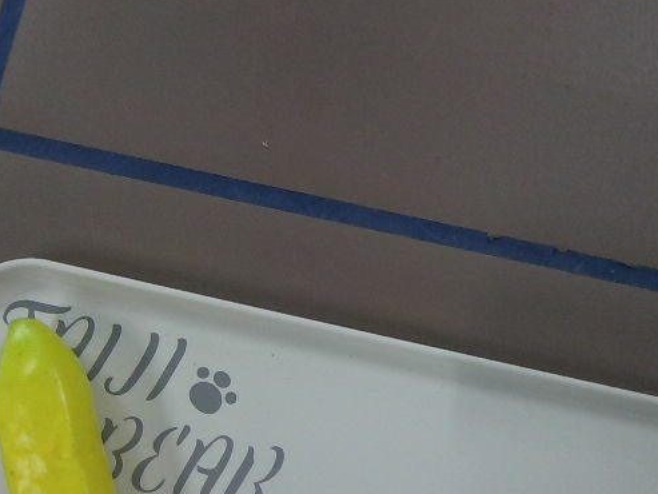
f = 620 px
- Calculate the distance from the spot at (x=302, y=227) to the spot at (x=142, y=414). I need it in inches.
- 4.2 in
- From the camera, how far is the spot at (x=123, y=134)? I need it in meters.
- 0.280 m
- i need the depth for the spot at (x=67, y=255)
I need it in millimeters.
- 269 mm
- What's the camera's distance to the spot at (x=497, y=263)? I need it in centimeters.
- 28.0 cm
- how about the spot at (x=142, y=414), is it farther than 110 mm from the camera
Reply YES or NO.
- YES
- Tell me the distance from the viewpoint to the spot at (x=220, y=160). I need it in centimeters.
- 28.1 cm
